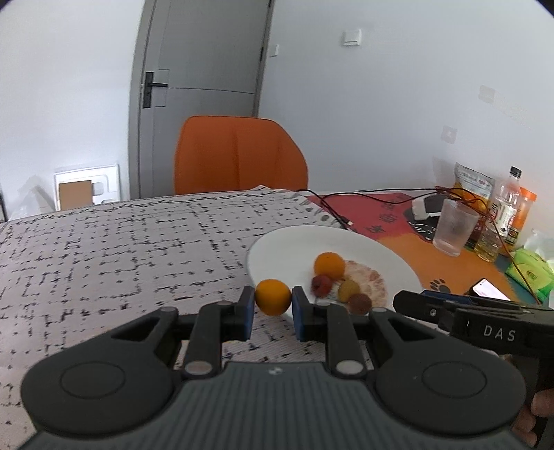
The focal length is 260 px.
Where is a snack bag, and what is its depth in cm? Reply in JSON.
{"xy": [470, 180], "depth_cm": 56.8}
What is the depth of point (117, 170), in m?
1.361
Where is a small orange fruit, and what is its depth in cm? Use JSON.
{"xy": [272, 293], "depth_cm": 13.5}
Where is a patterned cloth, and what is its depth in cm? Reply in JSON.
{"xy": [83, 272], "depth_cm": 24.4}
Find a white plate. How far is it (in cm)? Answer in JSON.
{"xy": [285, 253], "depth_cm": 32.0}
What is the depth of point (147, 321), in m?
0.082
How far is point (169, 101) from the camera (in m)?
1.354
